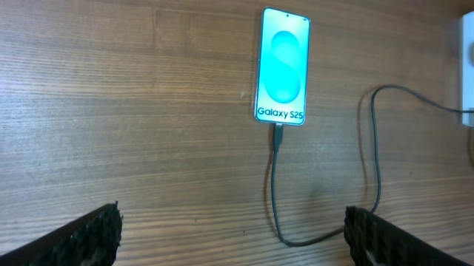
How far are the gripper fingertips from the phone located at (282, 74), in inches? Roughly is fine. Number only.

10

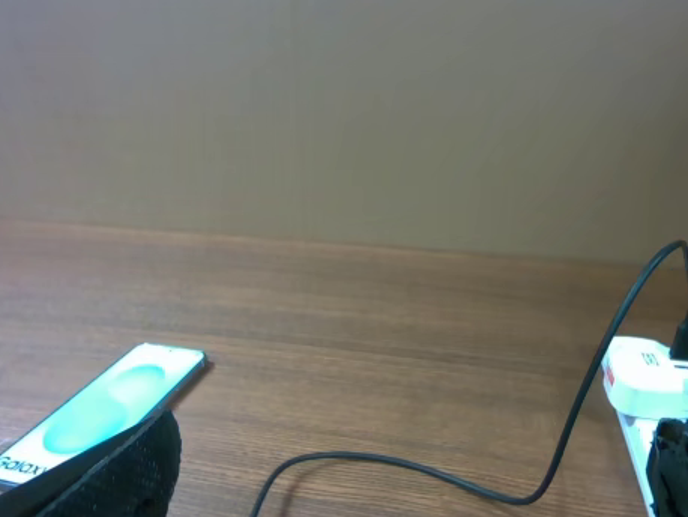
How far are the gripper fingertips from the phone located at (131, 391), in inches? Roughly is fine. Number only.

14

